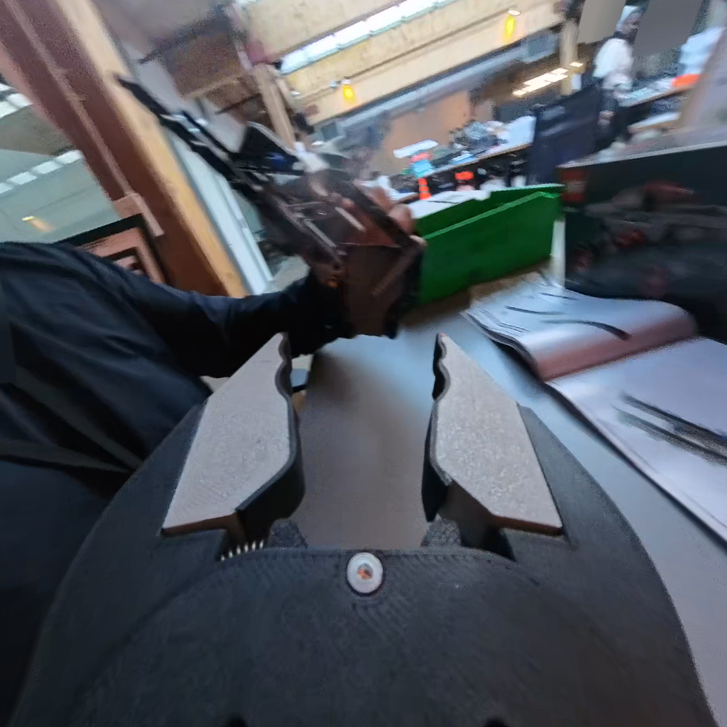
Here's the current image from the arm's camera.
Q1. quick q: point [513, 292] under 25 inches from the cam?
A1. yes

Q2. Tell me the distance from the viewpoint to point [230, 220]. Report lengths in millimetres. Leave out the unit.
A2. 4752

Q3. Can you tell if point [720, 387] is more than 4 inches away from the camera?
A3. yes

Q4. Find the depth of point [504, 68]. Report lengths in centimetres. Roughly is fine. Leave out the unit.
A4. 492

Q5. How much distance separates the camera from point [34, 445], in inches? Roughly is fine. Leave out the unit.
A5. 8

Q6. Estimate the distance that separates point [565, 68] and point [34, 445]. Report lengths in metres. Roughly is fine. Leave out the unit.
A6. 7.34

